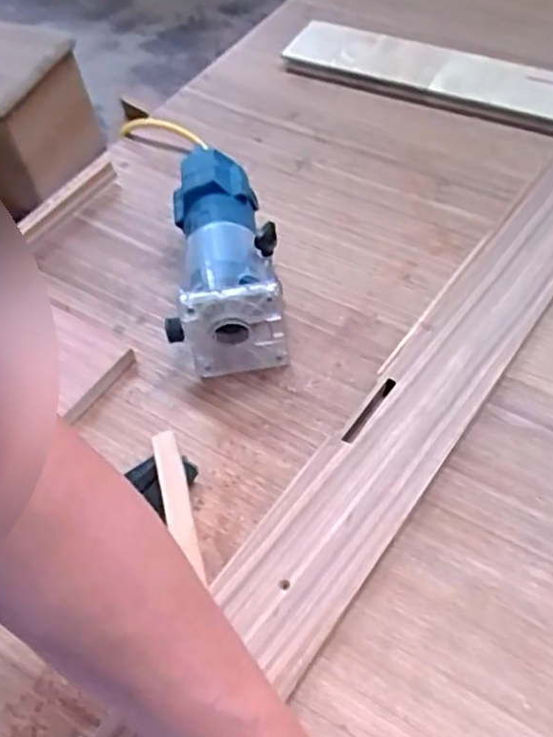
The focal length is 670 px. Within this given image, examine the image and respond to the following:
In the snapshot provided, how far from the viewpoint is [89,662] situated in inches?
11.89

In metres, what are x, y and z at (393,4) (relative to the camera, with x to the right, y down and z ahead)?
(0.147, -0.449, 0.870)

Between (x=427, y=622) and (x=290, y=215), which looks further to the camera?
(x=290, y=215)

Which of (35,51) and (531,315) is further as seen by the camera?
(35,51)

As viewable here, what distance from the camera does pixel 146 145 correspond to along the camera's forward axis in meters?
0.769

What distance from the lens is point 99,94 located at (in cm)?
199.9

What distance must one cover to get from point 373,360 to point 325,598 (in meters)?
0.216

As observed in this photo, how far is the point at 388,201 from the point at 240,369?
0.810 ft

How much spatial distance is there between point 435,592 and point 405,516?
57mm

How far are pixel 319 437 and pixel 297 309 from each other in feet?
0.445

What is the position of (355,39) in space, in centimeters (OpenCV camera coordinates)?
(9.4, -38.3, 82.3)

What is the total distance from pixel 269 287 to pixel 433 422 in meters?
0.163

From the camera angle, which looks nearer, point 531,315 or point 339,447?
point 339,447

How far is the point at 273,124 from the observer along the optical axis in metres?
0.768

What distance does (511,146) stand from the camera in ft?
2.363

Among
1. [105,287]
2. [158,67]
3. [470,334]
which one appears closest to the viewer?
[470,334]

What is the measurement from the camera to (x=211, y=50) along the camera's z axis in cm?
209.0

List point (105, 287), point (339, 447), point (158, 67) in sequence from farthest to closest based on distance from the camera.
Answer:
point (158, 67) → point (105, 287) → point (339, 447)

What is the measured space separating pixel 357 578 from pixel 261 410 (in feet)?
0.546

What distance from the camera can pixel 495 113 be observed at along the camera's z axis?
0.743 meters

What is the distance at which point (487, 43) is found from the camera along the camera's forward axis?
32.56 inches

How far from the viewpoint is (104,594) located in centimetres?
30.0

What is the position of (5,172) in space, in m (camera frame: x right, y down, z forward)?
(-0.377, -0.271, 1.010)
